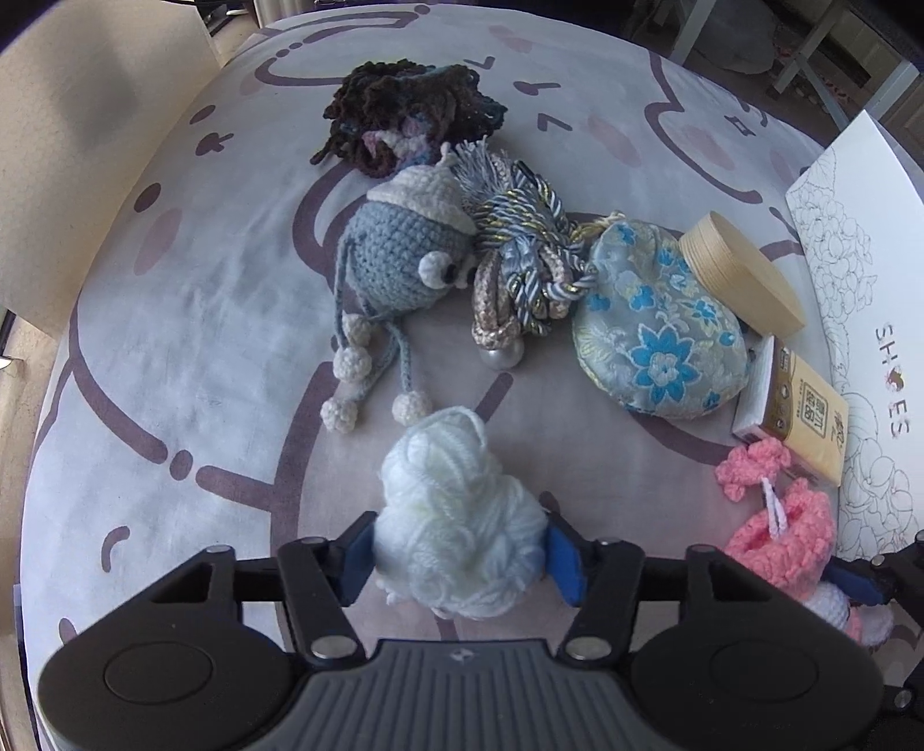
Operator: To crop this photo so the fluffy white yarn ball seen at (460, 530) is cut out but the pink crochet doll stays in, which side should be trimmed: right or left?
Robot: left
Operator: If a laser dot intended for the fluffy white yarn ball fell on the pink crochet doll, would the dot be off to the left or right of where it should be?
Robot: right
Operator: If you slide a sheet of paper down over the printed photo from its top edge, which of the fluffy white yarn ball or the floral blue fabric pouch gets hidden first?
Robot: the floral blue fabric pouch
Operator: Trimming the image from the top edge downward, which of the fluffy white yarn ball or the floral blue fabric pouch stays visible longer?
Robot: the fluffy white yarn ball
